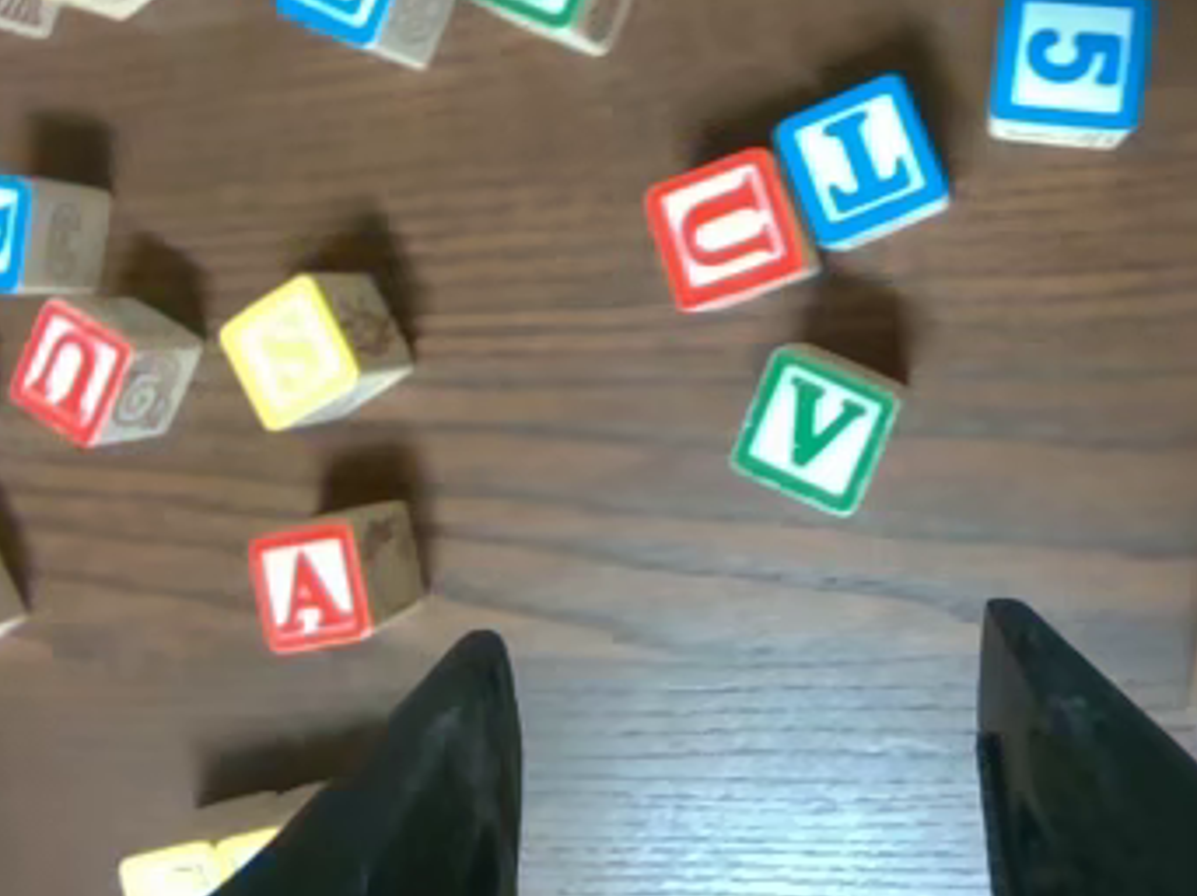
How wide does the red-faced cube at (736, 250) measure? 0.032 m
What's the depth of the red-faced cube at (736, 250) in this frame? 0.256 m
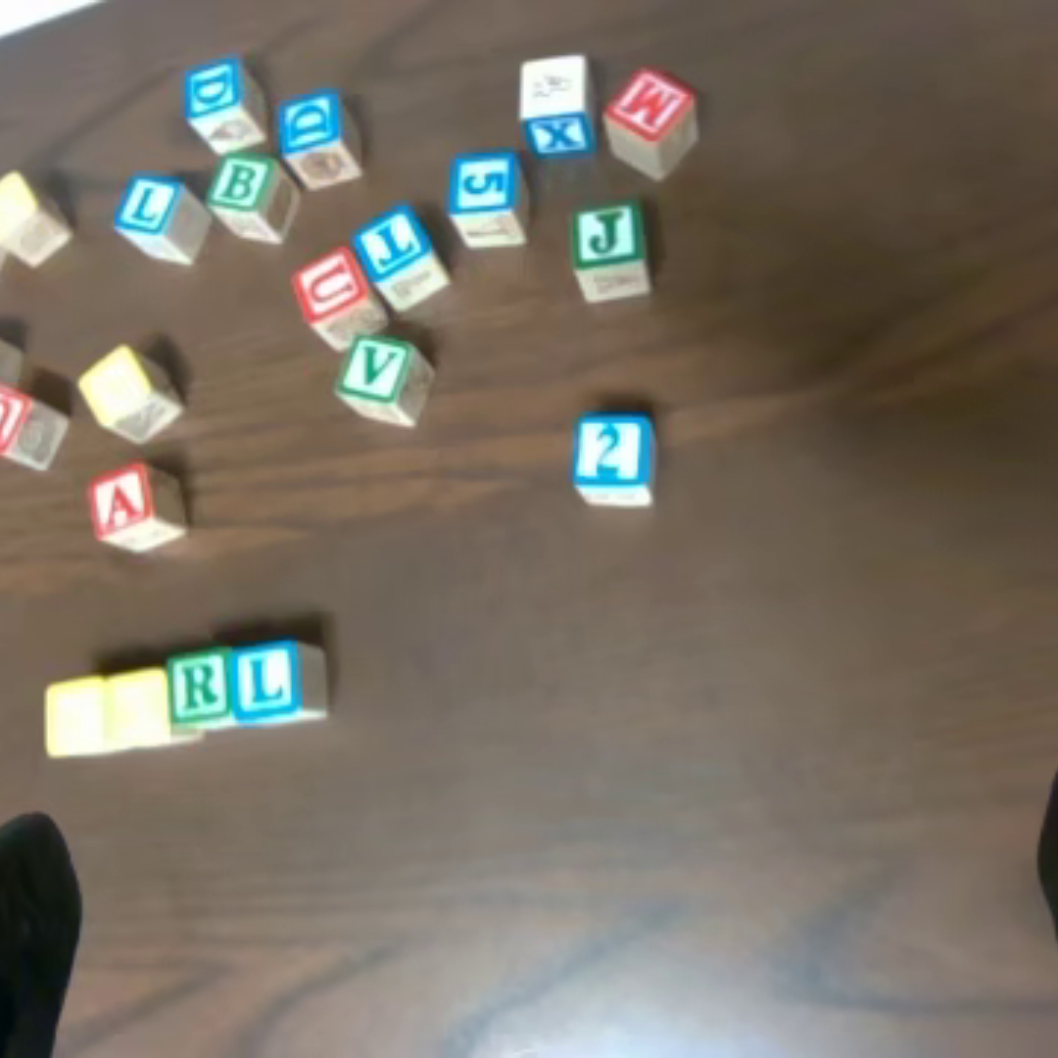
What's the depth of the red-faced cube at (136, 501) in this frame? 0.431 m
